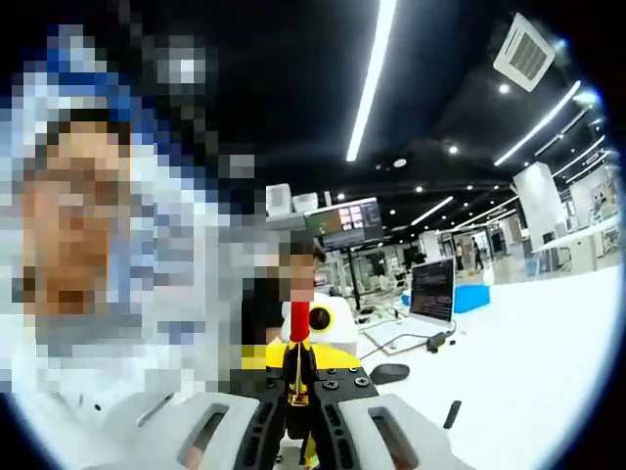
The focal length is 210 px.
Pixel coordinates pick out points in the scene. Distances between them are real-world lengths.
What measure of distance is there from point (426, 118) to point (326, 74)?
1729 millimetres

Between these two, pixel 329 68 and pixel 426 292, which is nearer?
pixel 426 292

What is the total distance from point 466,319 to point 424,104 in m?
2.899

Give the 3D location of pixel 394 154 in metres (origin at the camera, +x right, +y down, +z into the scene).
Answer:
(1.609, -1.605, 3.148)

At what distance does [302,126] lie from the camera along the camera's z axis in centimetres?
249.7

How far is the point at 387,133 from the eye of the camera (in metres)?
2.681

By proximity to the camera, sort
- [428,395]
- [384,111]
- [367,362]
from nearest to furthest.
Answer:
[428,395] → [367,362] → [384,111]

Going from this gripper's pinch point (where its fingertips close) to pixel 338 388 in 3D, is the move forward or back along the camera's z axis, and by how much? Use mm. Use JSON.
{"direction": "back", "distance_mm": 48}

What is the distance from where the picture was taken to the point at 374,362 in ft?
1.660

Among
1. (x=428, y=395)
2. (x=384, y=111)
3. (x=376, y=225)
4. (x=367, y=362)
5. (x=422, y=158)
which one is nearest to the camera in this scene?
(x=428, y=395)

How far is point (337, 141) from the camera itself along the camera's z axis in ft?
9.211

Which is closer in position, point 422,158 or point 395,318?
point 395,318

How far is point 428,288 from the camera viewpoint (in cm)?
69.6

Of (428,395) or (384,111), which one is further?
(384,111)

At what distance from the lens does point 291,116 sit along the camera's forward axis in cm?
228.8

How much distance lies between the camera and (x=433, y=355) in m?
0.422

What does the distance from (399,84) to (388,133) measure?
945mm

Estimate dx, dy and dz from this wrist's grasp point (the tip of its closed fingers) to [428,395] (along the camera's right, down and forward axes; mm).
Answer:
(231, 235, 138)

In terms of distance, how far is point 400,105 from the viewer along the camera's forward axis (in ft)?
6.962

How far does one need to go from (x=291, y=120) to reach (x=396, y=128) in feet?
5.241

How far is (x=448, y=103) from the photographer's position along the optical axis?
1908 mm

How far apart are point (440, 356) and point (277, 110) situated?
2.731 metres

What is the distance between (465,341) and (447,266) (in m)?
0.268

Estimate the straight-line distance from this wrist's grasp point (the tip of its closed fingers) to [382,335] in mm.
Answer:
763

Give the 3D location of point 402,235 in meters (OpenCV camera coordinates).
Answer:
(2.830, -0.275, 5.437)

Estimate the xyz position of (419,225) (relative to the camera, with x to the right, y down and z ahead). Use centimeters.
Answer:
(338.8, -56.9, 537.5)

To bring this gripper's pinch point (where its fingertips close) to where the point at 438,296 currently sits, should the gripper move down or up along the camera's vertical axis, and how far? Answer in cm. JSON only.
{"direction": "down", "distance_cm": 12.9}
